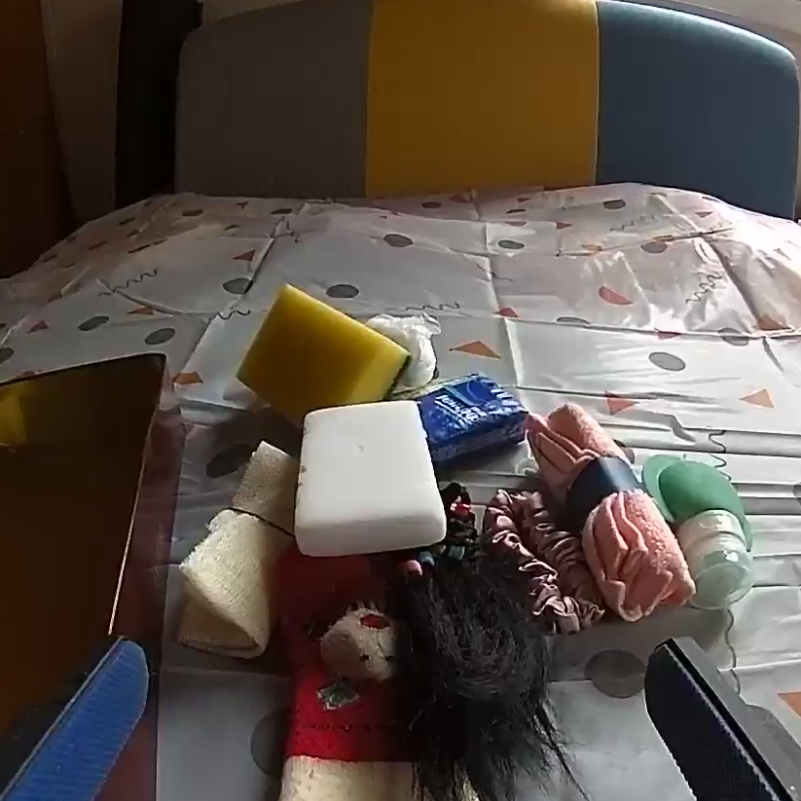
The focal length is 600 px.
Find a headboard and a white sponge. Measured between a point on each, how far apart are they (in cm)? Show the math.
Headboard: pixel (423, 89), depth ≈ 83.7 cm
White sponge: pixel (369, 484), depth ≈ 24.1 cm
Offset across the image ≈ 62.0 cm
Depth offset = 83.7 − 24.1 = 59.6 cm
Distance = √(offset across the image² + depth offset²) = √(62.0² + 59.6²) = 86.0 cm
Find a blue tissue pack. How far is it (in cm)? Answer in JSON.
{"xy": [466, 414], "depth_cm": 32.9}
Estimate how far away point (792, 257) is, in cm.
52.3
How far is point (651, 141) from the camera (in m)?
0.799
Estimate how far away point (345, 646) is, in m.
0.209
